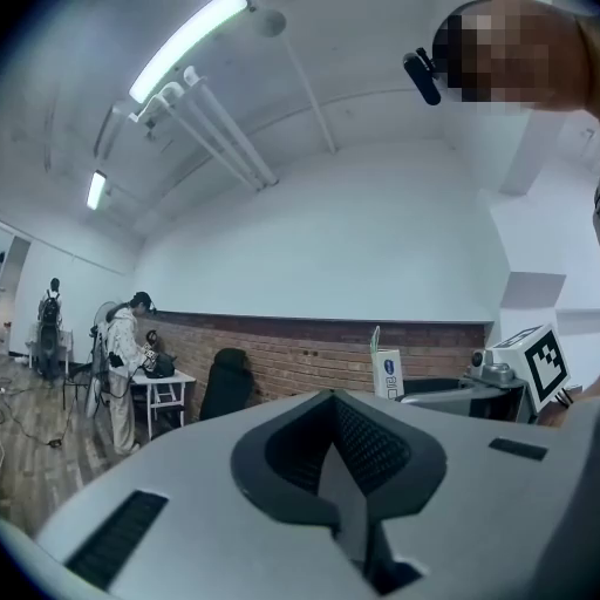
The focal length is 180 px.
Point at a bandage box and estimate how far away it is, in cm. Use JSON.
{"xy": [384, 361], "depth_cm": 15.7}
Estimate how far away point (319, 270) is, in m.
1.185
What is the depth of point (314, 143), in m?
1.460
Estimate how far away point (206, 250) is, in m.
1.765
